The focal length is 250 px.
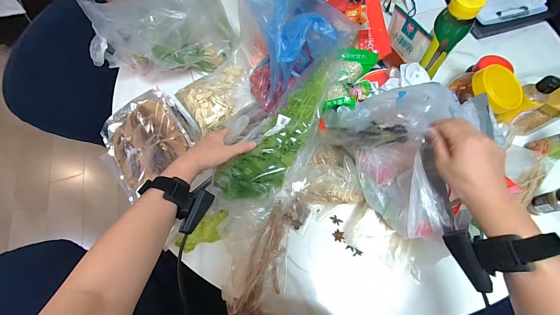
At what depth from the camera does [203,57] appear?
2.077 ft

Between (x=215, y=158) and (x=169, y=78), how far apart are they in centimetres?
48.8

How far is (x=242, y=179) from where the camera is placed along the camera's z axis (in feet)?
1.467

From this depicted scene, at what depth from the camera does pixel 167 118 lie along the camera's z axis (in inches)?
23.26

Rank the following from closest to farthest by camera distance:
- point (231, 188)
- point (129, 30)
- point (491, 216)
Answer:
point (491, 216) < point (231, 188) < point (129, 30)

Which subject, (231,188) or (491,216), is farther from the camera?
(231,188)

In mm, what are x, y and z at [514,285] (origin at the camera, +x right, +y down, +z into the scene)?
(245, 133, 259)

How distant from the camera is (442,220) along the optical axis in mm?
355

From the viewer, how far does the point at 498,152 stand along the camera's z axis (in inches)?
11.76

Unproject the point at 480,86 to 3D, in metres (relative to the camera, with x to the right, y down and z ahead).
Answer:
(0.384, -0.136, 0.476)

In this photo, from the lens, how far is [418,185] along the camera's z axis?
0.373 metres

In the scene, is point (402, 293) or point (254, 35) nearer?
point (402, 293)

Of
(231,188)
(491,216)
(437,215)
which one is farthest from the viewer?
(231,188)

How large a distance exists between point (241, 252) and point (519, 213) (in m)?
0.422

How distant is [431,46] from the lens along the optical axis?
0.533m

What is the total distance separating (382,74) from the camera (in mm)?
612

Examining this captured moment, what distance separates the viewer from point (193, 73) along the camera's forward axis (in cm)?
73.3

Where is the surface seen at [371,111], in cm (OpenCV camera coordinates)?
(17.3, -8.7, 47.3)

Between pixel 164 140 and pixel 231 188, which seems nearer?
pixel 231 188

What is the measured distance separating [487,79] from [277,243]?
1.720ft

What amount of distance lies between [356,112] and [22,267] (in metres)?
0.789

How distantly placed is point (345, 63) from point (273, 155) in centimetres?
33.1

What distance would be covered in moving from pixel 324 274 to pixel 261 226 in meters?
0.162
